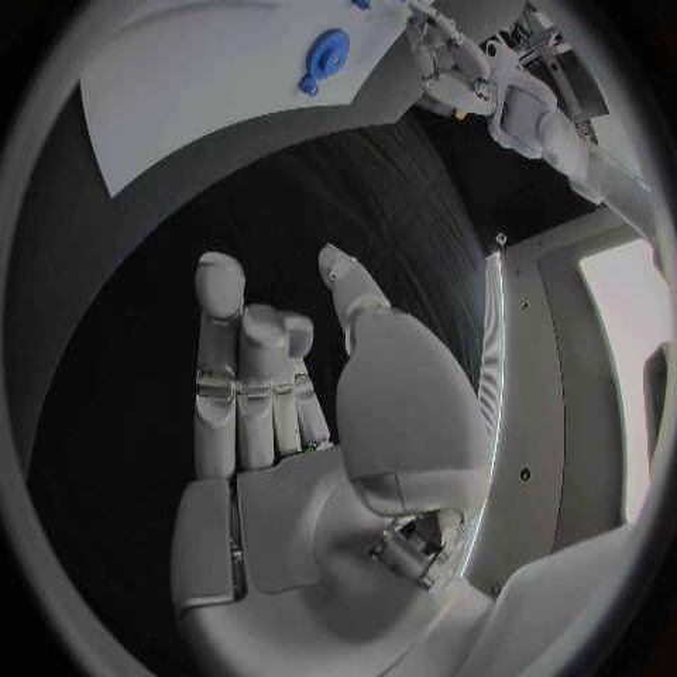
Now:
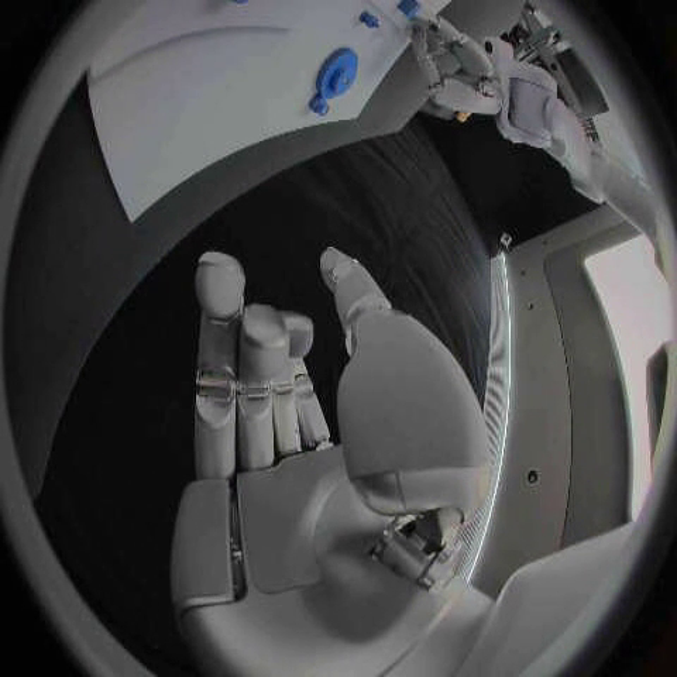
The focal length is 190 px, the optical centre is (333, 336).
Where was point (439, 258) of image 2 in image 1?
[434, 255]
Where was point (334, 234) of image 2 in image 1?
[328, 226]
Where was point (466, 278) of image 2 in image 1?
[460, 276]
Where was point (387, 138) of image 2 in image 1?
[382, 129]
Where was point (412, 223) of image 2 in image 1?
[407, 218]
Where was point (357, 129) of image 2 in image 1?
[350, 115]
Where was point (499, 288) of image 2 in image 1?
[494, 287]
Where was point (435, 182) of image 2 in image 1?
[431, 179]
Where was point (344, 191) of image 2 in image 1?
[339, 183]
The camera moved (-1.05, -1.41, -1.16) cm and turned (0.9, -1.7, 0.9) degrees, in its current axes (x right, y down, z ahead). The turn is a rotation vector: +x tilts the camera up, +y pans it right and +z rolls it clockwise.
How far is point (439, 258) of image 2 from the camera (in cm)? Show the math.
Same point in image 1: (434, 255)
Lens distortion: too large to triangulate
Estimated depth ≈ 123.1 cm
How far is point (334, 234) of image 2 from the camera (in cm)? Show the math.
Same point in image 1: (328, 226)
Lens distortion: too large to triangulate
Estimated depth ≈ 80.9 cm
